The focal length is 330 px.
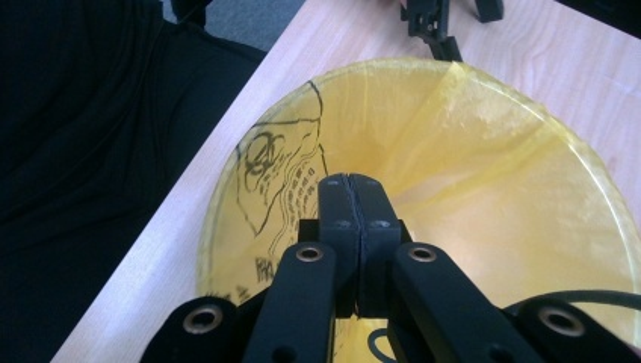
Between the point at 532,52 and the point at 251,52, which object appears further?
the point at 251,52

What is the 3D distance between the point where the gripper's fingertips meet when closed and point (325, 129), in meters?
0.062

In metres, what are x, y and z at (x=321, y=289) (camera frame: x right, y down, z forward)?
(0.000, 0.021, 0.063)

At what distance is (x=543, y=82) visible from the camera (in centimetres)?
33.9

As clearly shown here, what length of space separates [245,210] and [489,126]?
0.122m

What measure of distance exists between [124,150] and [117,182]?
0.037m

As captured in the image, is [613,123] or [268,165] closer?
[268,165]

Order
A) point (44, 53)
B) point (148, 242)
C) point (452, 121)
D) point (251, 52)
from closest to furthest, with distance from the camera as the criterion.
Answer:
point (452, 121) → point (148, 242) → point (44, 53) → point (251, 52)

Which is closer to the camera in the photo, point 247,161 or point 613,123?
point 247,161

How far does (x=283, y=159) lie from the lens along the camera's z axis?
0.156m

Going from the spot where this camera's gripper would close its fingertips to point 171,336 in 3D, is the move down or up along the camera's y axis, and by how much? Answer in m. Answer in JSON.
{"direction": "down", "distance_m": 0.020}

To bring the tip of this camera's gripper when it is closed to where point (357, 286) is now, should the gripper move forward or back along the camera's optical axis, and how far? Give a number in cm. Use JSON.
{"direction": "back", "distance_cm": 2.5}

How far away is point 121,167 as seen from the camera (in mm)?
368

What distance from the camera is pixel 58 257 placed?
0.347 m

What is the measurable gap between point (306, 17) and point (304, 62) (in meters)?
0.056

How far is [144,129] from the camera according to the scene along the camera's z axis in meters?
0.383

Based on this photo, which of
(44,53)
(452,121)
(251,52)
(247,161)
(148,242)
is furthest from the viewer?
(251,52)

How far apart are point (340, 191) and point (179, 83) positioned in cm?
36.1

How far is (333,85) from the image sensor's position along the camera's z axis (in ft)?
0.476

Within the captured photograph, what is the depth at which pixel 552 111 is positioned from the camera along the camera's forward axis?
33.0 centimetres

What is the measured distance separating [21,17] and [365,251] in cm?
36.9

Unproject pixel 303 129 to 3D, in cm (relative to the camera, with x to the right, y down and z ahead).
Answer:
(-0.8, -2.4, 15.4)

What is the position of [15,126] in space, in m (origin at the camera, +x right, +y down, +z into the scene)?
(-0.273, -0.050, 0.294)

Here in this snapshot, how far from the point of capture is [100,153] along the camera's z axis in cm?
35.5

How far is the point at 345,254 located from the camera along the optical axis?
0.085 meters

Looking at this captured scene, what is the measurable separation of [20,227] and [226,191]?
1.115ft

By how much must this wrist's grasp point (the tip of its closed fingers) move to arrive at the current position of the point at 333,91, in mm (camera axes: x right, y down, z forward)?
(-3, -47, 35)
